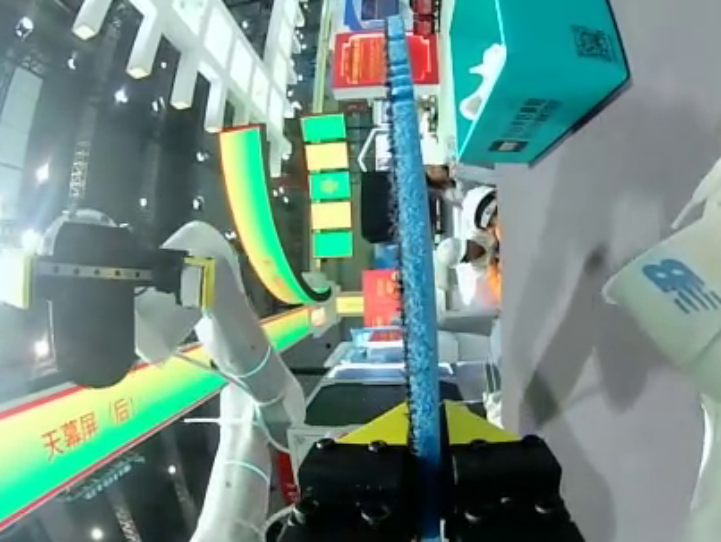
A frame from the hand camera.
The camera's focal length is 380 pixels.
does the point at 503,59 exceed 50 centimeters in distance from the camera no
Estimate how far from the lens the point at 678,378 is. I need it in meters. about 0.231 meters
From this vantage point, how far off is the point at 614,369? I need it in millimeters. about 350 millimeters
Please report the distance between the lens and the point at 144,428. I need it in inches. about 189.9 inches
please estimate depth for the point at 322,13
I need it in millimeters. about 7311 millimeters
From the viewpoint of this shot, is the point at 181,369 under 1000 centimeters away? yes
